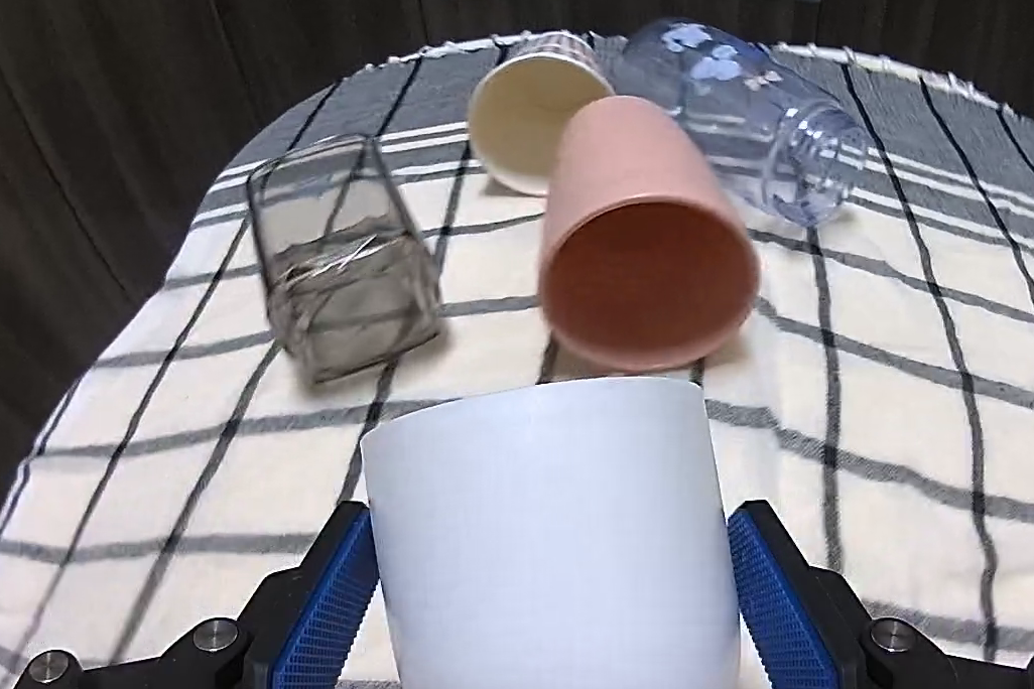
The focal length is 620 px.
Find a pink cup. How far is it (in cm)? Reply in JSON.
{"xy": [646, 270], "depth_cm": 22.9}
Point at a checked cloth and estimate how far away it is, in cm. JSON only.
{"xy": [954, 388], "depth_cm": 20.8}
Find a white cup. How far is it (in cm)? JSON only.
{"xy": [551, 533], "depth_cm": 8.6}
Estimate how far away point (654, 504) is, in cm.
9.1
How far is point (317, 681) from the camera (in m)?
0.07
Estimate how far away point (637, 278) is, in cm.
22.9
